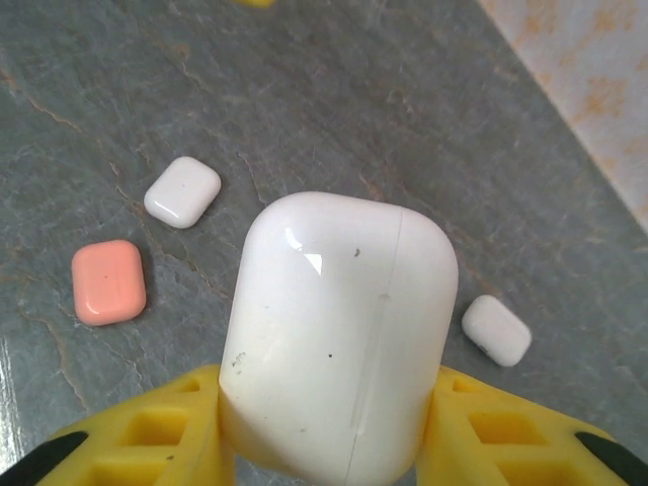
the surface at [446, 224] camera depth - 39 cm
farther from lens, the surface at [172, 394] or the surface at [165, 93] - The surface at [165, 93]
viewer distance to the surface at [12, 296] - 27 cm
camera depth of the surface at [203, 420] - 7 cm
